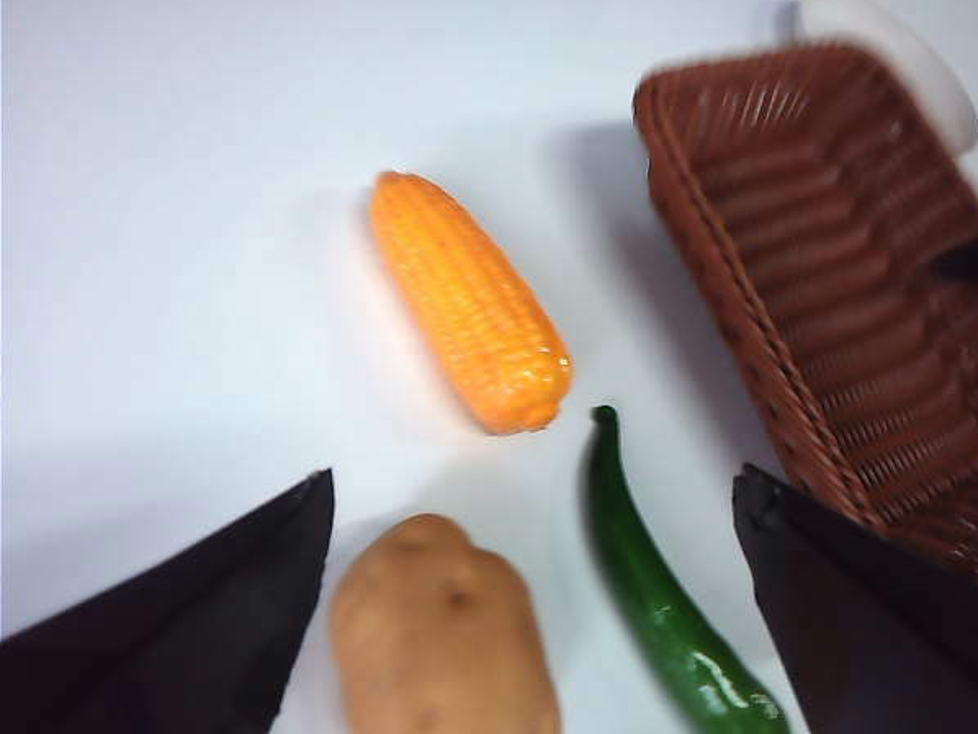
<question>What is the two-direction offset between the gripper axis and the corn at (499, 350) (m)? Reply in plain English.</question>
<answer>The alignment correction needed for the corn at (499, 350) in the gripper's frame is 0.015 m left and 0.037 m down.</answer>
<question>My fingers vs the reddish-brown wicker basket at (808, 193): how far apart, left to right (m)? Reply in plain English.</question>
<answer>Laterally, the reddish-brown wicker basket at (808, 193) lies away from the gripper tips by 0.165 m right.</answer>
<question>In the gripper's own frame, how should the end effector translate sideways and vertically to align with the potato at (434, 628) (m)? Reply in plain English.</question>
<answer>To line the gripper up with the potato at (434, 628) in its own frame, it should move 0.030 m left and 0.083 m down.</answer>
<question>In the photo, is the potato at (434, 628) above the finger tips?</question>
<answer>No.</answer>
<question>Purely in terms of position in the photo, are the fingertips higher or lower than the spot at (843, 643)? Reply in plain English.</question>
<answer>The fingertips are higher in the photo.</answer>
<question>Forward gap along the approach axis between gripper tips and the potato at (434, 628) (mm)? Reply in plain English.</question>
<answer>The potato at (434, 628) lies ahead of the gripper tips, along the gripper axis, by 60 mm.</answer>
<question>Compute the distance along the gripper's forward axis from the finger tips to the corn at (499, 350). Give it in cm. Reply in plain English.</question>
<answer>In the pointing direction, the distance still to close between the jaws and the corn at (499, 350) is 16.6 cm.</answer>
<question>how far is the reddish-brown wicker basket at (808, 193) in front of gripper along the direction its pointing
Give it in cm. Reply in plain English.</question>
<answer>The forward distance from the fingertips along the tool axis to the reddish-brown wicker basket at (808, 193) is 33.8 cm.</answer>
